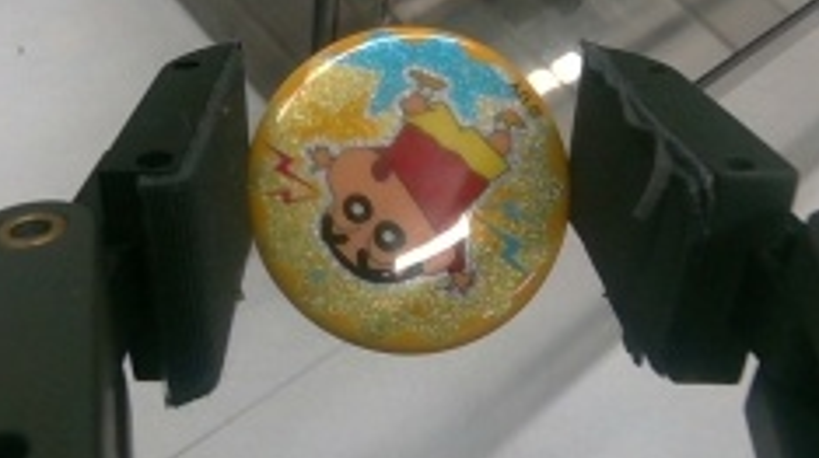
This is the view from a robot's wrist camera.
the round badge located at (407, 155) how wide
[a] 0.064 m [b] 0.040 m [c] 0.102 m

[b] 0.040 m

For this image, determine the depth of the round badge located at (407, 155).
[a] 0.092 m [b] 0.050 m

[a] 0.092 m

